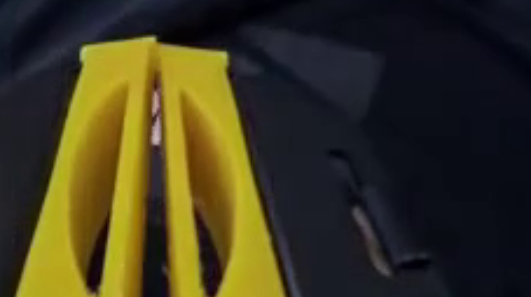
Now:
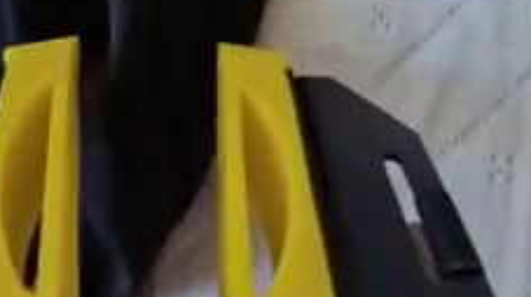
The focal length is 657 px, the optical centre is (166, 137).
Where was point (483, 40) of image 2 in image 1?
out of view
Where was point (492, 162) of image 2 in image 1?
out of view
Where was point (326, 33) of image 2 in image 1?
out of view
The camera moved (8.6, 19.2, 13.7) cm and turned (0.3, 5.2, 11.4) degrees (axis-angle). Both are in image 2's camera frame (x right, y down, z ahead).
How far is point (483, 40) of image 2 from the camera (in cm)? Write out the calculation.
Match in image 1: out of view, so can't triangulate
Depth by eye ≈ 15.4 cm
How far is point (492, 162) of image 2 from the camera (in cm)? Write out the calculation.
Match in image 1: out of view, so can't triangulate
Depth by eye ≈ 15.2 cm
